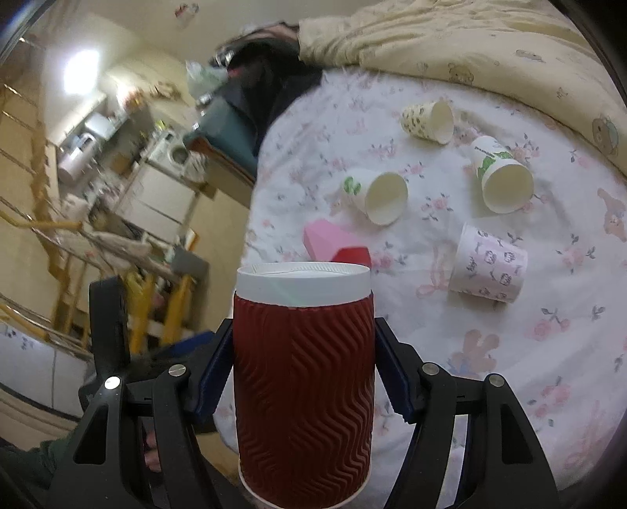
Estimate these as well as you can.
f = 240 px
Taking the red ribbed cup at <304, 376> as the reference, how far behind it is the surface at <504, 302> in depth? No need to be exact. 101 mm
Give me the direct distance from the surface at <208, 246> to the red ribbed cup at <304, 376>. No need to be exact. 1882 mm
how far is the surface at <406, 315> from the surface at <180, 272> in real life
No need to be exact. 1549 mm
How far do you reckon the surface at <166, 229> is from the surface at <141, 360>? No need to be exact. 2461 mm
